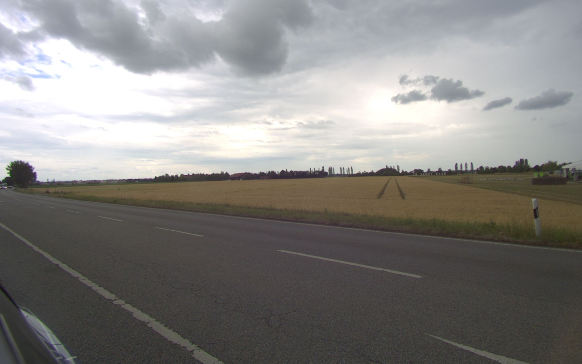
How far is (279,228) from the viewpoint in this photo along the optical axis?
990cm

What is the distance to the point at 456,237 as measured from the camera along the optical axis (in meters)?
8.00

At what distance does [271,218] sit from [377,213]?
5260 mm

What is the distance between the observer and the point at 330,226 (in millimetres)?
10500

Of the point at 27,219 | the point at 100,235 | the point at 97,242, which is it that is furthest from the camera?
the point at 27,219

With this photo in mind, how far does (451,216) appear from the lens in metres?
13.0

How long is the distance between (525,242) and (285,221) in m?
7.37

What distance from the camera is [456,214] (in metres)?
13.4

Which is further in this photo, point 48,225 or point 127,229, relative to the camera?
point 48,225

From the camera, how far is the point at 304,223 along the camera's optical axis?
11.4 metres

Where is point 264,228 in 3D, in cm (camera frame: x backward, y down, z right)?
(-1015, 150, -90)

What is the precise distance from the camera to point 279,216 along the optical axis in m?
12.7

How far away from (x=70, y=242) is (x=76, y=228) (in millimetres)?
3295

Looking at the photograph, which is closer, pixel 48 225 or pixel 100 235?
pixel 100 235

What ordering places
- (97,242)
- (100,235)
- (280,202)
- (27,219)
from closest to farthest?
(97,242) < (100,235) < (27,219) < (280,202)

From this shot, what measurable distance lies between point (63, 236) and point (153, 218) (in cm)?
469

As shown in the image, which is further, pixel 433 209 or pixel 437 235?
pixel 433 209

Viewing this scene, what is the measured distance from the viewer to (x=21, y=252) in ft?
22.0

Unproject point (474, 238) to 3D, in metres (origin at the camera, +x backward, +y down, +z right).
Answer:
(-7.81, 1.39, 4.67)

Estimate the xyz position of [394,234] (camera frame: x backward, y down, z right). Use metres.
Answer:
(-8.54, 1.43, 2.91)

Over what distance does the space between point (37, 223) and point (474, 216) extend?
712 inches

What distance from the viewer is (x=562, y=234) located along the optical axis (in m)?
7.42

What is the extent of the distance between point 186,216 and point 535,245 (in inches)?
505
